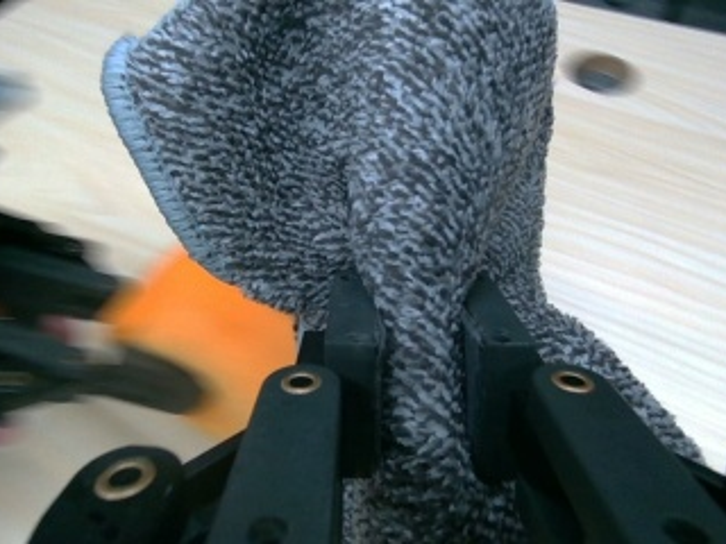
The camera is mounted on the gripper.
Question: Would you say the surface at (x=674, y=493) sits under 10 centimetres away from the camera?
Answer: yes

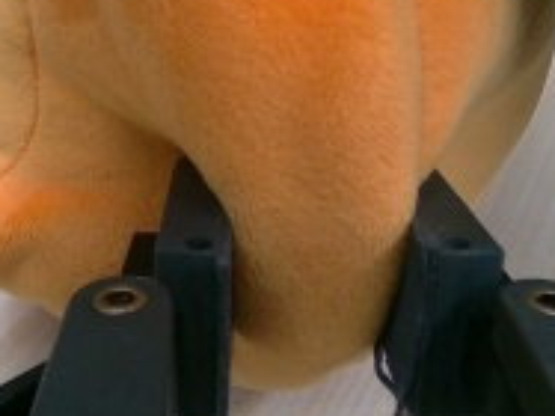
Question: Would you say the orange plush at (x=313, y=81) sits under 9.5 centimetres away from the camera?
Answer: yes

